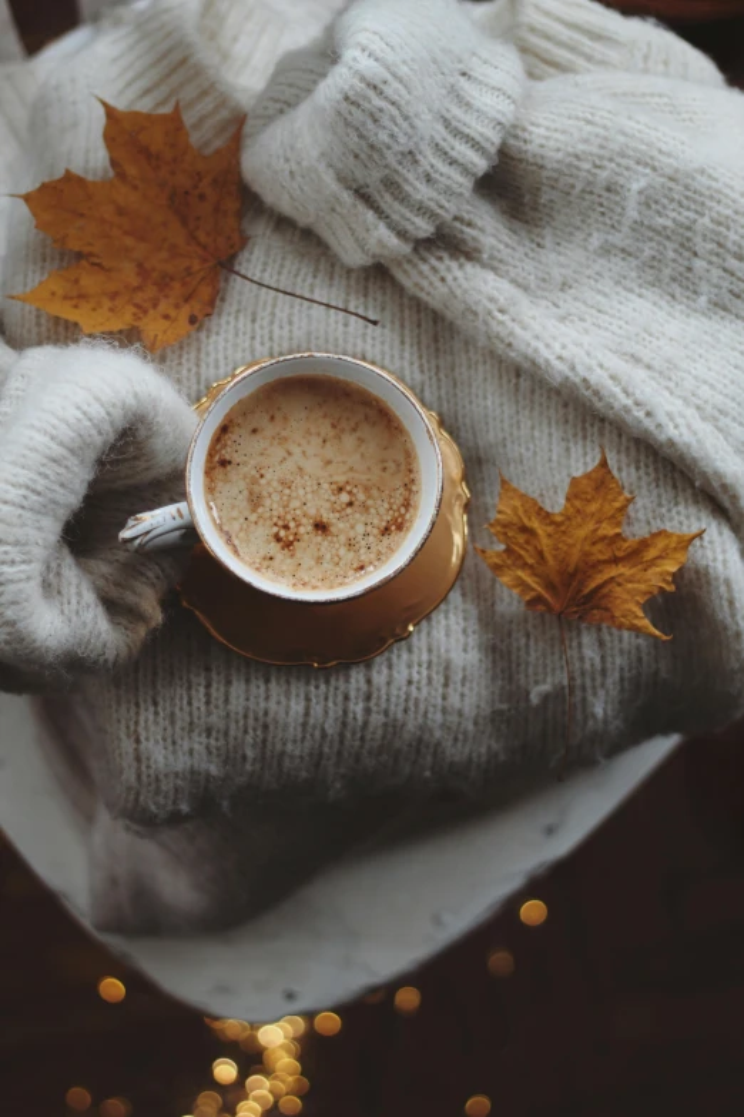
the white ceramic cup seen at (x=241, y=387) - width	8.8 cm
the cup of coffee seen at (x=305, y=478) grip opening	9.0 cm
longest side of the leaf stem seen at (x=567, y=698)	6.5 cm
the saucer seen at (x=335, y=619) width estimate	12.1 cm
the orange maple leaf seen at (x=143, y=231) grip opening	10.0 cm
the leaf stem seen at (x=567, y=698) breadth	0.2 cm
